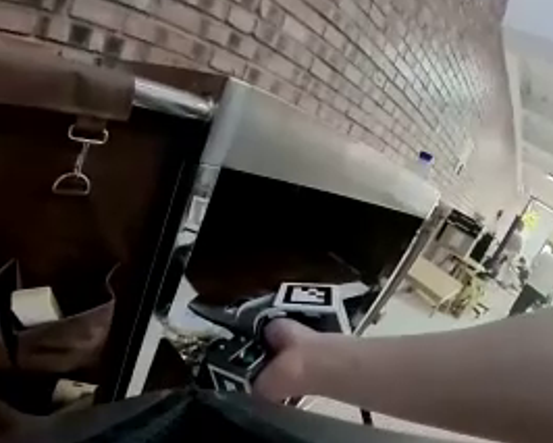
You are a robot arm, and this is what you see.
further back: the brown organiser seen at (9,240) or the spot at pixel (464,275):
spot at pixel (464,275)
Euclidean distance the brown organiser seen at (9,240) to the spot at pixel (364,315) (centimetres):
92.2
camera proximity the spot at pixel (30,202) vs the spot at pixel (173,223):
spot at pixel (30,202)
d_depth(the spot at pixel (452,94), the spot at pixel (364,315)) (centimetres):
99.5
